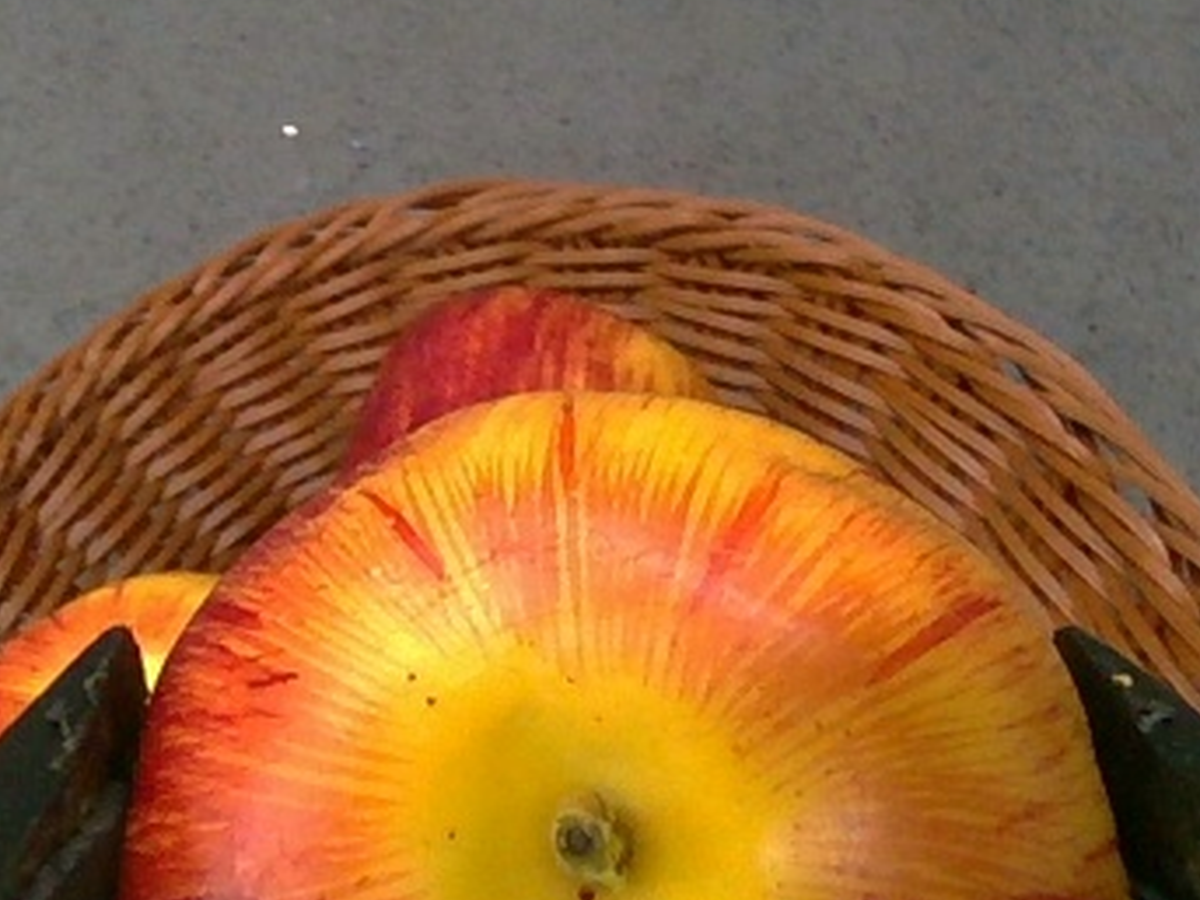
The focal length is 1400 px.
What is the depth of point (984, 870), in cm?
7.5
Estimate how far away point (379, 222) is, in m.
0.302
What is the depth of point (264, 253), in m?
0.303
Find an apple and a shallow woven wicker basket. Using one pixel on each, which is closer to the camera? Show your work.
Apple: at (620, 793), depth ≈ 8.0 cm
Shallow woven wicker basket: at (152, 450), depth ≈ 29.4 cm
Compare the depths: 8.0 < 29.4
Closer to the camera: apple
